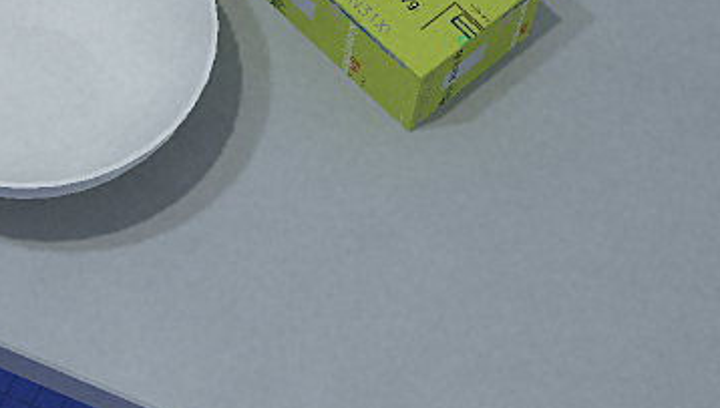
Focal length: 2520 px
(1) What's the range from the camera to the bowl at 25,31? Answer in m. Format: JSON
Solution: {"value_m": 1.35}
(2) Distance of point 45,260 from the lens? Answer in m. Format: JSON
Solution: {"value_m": 1.29}
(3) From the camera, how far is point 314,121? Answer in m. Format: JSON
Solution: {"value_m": 1.35}
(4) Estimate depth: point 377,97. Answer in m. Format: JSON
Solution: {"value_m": 1.36}
